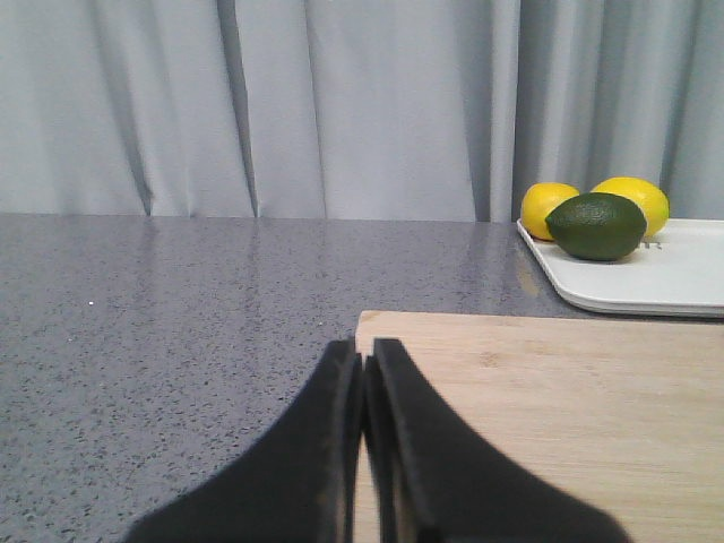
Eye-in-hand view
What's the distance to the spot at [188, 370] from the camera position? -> 33.8 cm or so.
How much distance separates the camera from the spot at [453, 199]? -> 69.1 cm or so.
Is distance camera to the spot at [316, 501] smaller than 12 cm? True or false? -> true
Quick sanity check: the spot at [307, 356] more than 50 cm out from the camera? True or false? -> false
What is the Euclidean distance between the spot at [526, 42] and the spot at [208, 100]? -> Roughly 37.9 cm.
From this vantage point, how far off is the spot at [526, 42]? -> About 65.5 cm.
